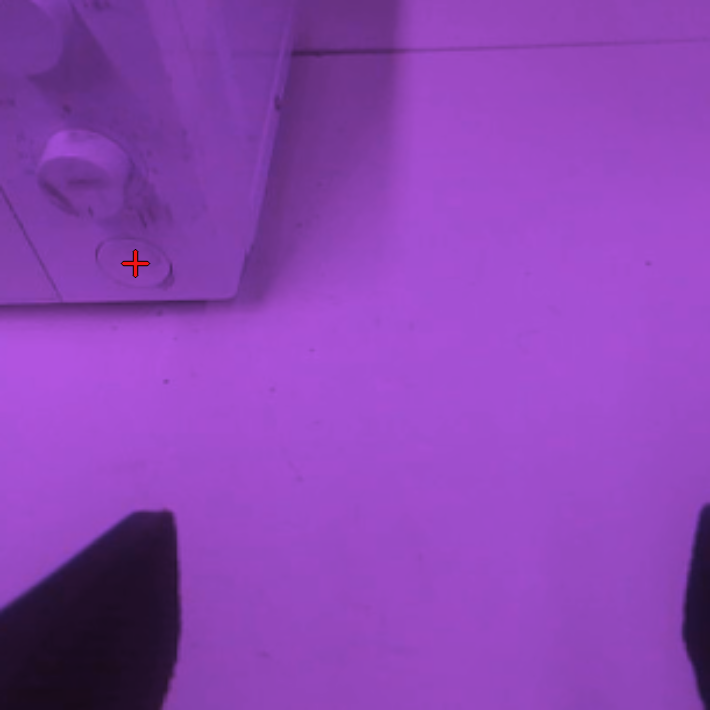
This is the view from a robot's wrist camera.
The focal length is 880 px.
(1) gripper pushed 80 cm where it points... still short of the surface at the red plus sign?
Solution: no
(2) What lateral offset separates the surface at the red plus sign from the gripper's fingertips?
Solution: 14.1 cm left
